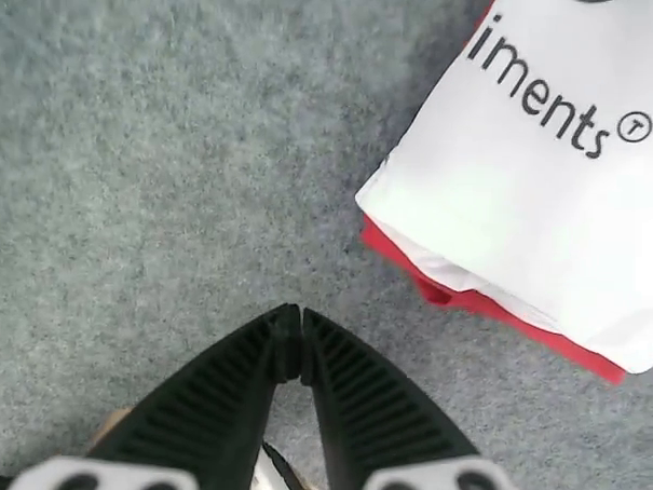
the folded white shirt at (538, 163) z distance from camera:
18.9 cm
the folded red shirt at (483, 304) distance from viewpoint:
21.3 cm
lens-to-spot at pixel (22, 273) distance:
24.0 cm
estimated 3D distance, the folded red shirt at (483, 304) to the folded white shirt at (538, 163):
6.4 cm
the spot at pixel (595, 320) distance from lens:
20.0 cm
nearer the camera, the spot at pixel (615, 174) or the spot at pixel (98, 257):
the spot at pixel (615, 174)
